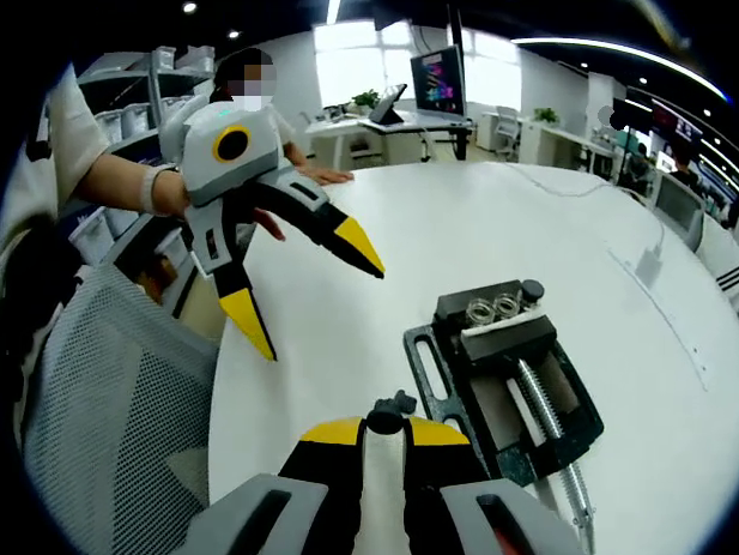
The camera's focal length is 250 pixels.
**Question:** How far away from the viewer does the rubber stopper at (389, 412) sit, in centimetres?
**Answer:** 11.0 centimetres, roughly.

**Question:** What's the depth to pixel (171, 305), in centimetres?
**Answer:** Roughly 126.3 centimetres.

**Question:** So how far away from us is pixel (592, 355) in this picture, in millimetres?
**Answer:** Looks like 168 millimetres.

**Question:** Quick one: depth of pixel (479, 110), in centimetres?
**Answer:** Somewhere near 347.4 centimetres.

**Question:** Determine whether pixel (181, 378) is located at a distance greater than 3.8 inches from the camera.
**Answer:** yes

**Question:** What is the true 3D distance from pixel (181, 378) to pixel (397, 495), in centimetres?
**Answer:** roughly 22.0 centimetres

